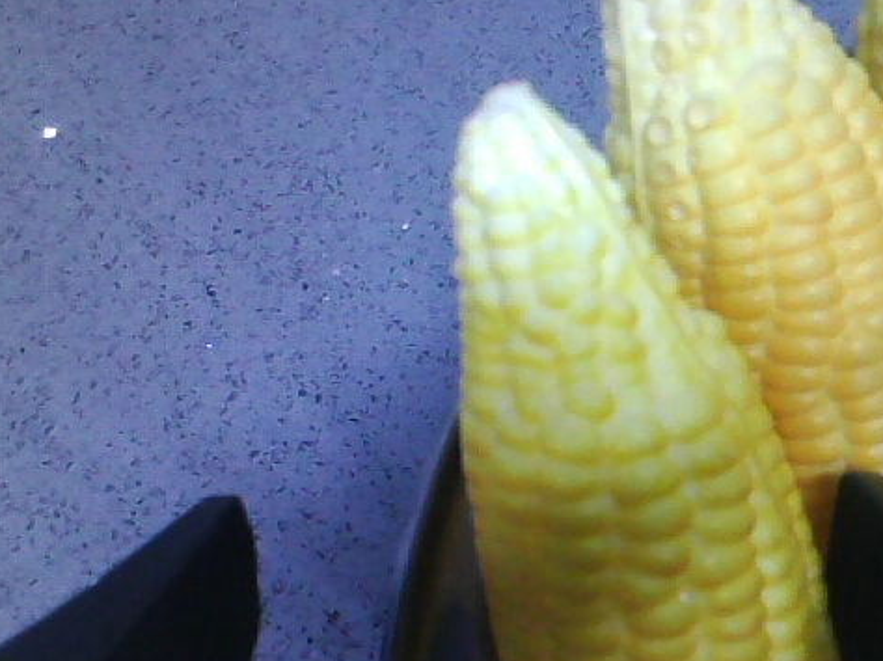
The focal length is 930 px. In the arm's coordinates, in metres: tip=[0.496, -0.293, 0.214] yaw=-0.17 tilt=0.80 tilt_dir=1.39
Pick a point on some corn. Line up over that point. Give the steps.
Corn: at (654, 568)
Going straight down, the gripper lands at: (539, 549)
Offset right in the image ≈ 0.012 m
Offset up in the image ≈ -0.006 m
Image right, in the arm's axes = (cos(yaw), sin(yaw)) = (cos(-0.17), sin(-0.17)) = (0.986, -0.169)
Image up, in the arm's axes = (-sin(yaw), cos(yaw)) = (0.169, 0.986)
Move = offset right × image right + offset up × image up = 0.012 × (0.986, -0.169) + (-0.006) × (0.169, 0.986) = (0.011, -0.008) m
New position = tip + move = (0.496, -0.293) + (0.011, -0.008) = (0.507, -0.301) m
Distance to move = √(0.011² + (-0.008)²) = 0.014 m
Lined up before moving (within 0.02 m)? 0.014 < 0.02, so yes
